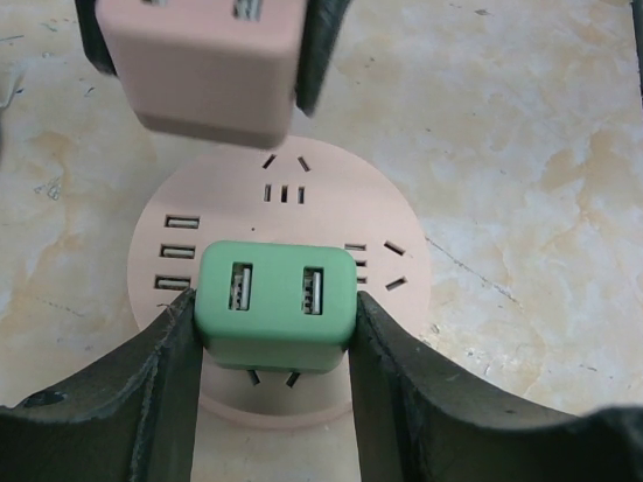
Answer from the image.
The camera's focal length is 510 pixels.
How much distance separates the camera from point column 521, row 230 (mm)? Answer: 231mm
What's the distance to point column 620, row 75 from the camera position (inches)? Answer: 11.0in
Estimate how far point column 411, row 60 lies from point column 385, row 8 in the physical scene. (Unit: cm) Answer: 4.0cm
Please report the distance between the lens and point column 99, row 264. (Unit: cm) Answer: 20.0cm
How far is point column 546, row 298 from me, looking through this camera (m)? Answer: 0.217m
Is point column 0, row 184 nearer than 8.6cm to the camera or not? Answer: no
